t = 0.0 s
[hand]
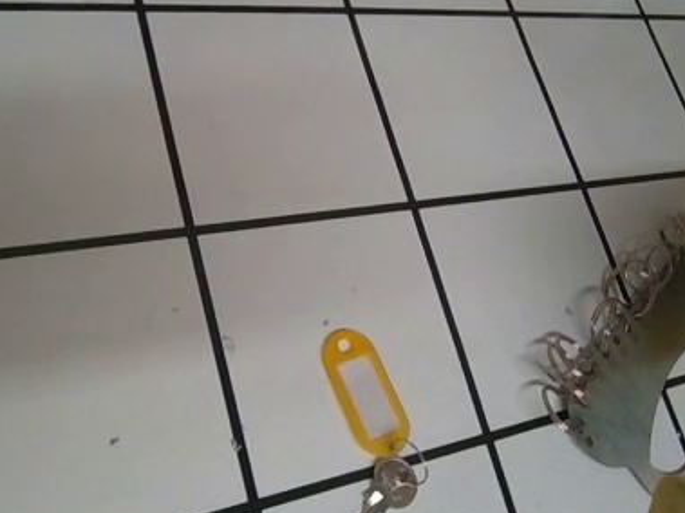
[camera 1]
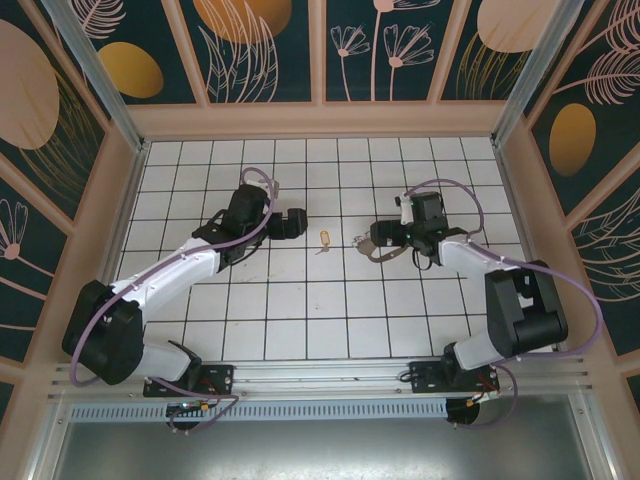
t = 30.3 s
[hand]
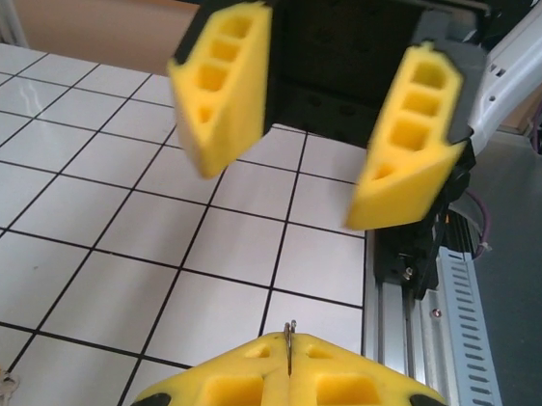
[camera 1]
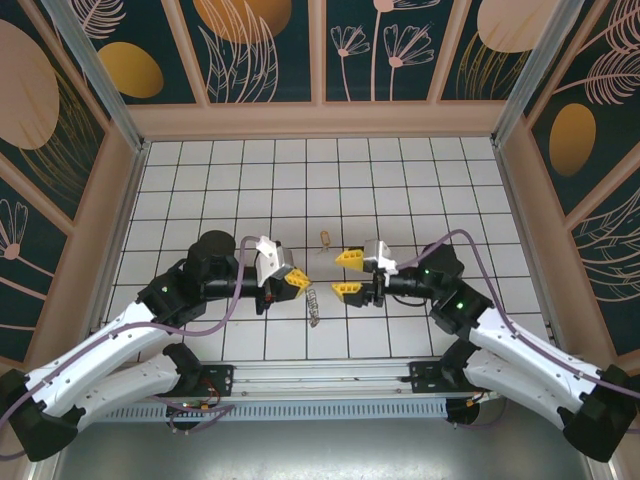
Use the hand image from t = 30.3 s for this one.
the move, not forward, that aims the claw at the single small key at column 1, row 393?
You'd go 228 mm to the left and 194 mm down.
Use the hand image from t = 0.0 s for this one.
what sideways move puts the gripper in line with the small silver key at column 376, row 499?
For the small silver key at column 376, row 499: 31 mm to the right.
